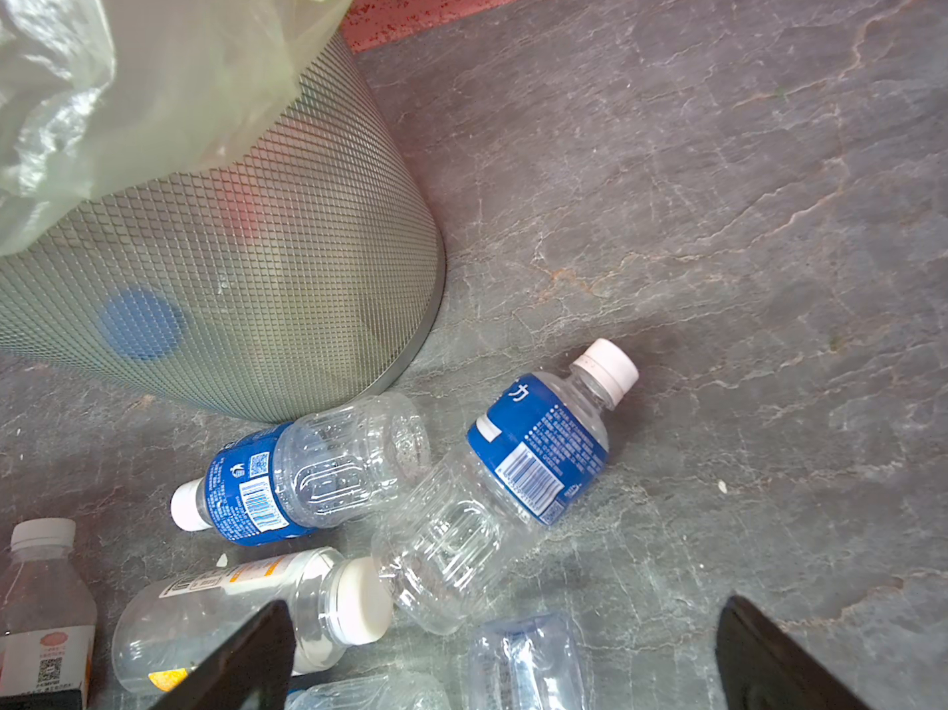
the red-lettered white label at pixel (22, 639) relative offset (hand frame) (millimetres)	315 to the left, 197 down, 133 forward
